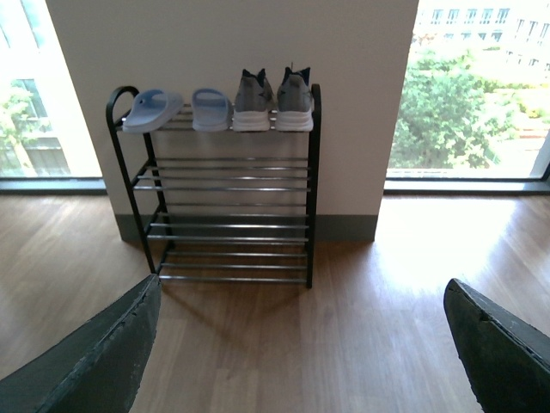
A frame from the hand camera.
Suppose the arm on whichever side of the frame is closer handles the pale blue slipper located at (155,107). Is that the right-side arm?
A. no
B. yes
Answer:
A. no
If objects are stored in an array ordered by image column, with index 0 at the left, which gets index 0: the pale blue slipper located at (155,107) or the shoe located at (295,101)?
A. the pale blue slipper
B. the shoe
Answer:
A. the pale blue slipper
